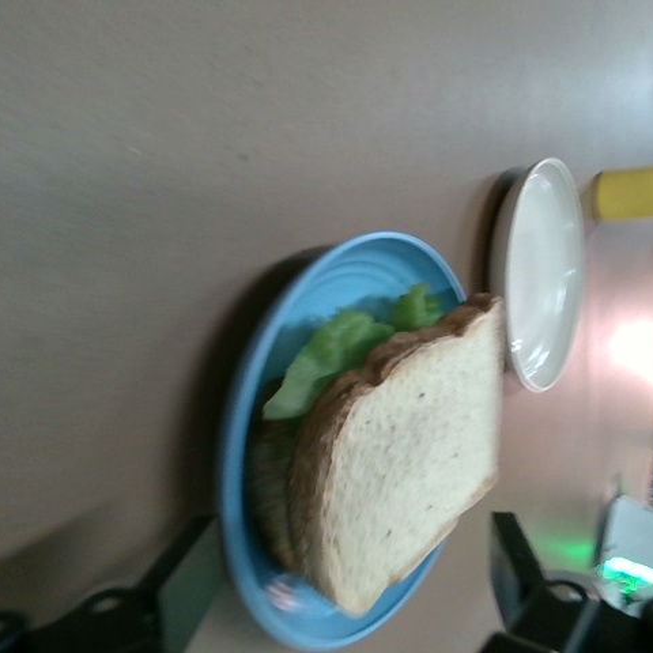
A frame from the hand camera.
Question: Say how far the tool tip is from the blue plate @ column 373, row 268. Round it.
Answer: approx. 15 centimetres

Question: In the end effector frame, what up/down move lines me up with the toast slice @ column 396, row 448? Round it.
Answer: 1 centimetre up

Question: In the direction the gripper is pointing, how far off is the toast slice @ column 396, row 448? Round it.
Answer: approx. 6 centimetres

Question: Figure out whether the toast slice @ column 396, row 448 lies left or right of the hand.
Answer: right

